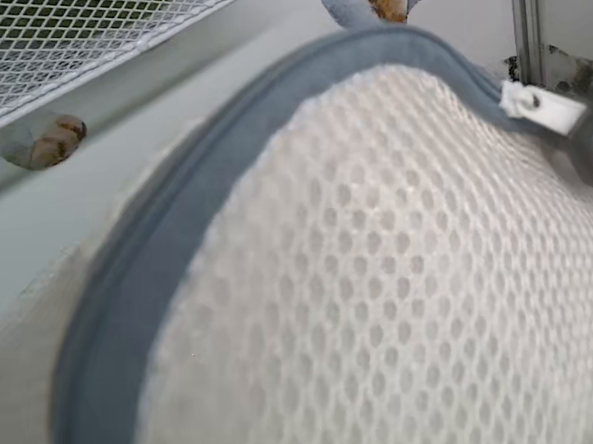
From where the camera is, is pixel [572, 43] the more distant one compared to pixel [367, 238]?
yes
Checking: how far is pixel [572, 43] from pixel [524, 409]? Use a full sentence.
The distance from pixel [572, 43] to pixel [524, 409] is 768 mm.
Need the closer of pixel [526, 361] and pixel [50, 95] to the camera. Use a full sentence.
Of pixel [526, 361] and pixel [50, 95], the camera is closer to pixel [526, 361].
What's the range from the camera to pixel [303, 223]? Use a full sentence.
Looking through the camera, pixel [303, 223] is about 78 mm away.
